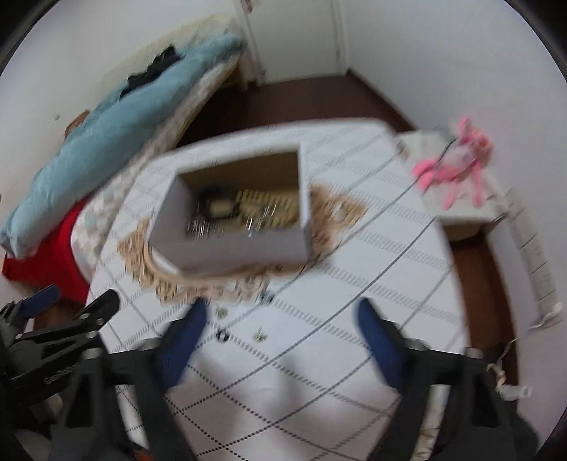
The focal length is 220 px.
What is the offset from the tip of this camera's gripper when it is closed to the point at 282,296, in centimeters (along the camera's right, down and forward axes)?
(0.0, 2.1, 9.4)

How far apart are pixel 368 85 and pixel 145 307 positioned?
75.95 inches

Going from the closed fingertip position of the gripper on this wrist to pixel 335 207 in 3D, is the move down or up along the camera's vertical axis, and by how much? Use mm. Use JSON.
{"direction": "up", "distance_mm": 79}

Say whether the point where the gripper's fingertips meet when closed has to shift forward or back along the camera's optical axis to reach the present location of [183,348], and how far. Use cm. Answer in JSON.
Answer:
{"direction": "back", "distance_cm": 5.0}

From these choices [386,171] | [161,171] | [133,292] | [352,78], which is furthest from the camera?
[352,78]

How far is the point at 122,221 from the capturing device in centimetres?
35.0

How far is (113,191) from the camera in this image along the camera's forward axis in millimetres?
407

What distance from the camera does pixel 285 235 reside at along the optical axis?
192mm

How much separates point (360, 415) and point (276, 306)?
143mm

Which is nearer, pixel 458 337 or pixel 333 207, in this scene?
pixel 458 337

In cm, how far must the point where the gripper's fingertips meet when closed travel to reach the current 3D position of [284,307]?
9.3

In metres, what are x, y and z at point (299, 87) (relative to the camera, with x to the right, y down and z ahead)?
(0.154, -1.370, 1.597)

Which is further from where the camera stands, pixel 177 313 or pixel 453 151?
pixel 453 151

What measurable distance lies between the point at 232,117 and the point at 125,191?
1.293 metres

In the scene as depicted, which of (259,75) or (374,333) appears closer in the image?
(374,333)

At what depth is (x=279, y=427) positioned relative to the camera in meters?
0.150

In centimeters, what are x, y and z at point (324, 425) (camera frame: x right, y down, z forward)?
(3.9, 17.0, 14.5)

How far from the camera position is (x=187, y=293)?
244 millimetres

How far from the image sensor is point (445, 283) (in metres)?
0.190

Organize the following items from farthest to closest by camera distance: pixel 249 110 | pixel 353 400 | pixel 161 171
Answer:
pixel 249 110, pixel 161 171, pixel 353 400

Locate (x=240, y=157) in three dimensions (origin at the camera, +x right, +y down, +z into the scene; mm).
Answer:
(-51, -103, 253)

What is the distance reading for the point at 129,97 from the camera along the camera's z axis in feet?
1.527

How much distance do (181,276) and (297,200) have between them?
0.180 m

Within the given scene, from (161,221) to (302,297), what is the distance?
0.607ft

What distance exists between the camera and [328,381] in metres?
0.169

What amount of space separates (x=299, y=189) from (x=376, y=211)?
0.354 feet

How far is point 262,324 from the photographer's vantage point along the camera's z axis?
211 mm
